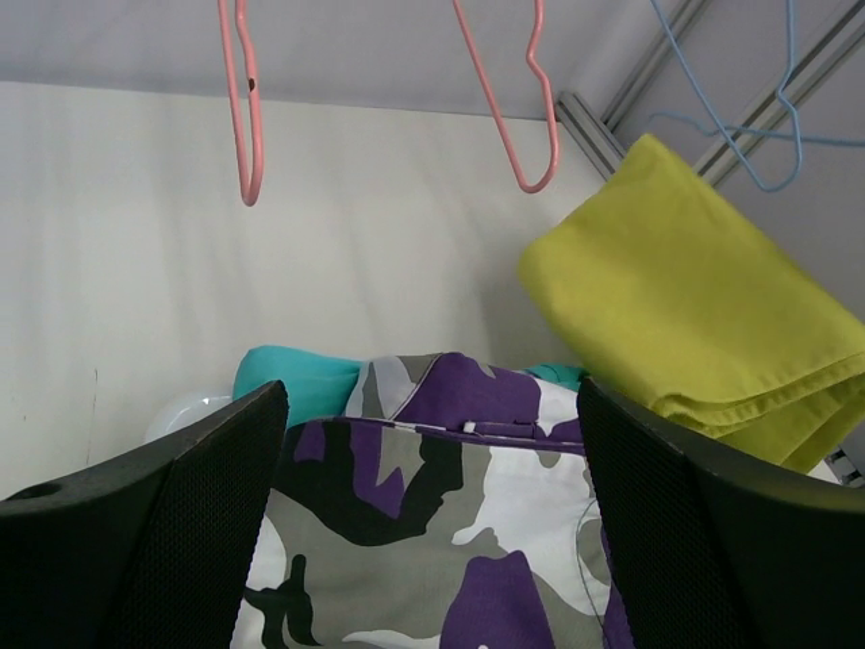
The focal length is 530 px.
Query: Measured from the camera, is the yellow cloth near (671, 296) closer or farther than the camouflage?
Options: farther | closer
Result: farther
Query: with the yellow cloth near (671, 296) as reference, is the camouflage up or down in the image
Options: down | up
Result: down
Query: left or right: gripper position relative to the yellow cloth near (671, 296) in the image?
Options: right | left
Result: left
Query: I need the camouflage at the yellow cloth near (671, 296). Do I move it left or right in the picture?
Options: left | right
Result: right
